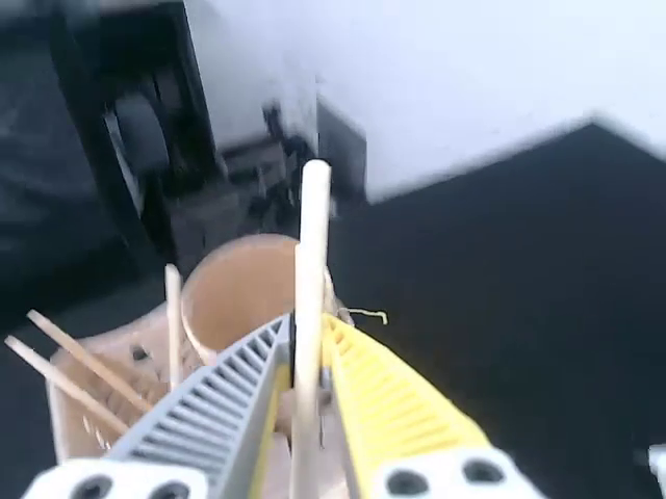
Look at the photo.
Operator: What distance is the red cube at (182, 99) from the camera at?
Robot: I can't answer that: there isn't a red cube in the photo.
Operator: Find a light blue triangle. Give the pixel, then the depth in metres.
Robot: I can't answer that: there isn't a light blue triangle in the photo.
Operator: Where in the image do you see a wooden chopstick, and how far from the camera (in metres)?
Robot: (310, 250), 0.122 m
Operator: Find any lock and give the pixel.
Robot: I'd need a view that shows the lock, and this one doesn't.
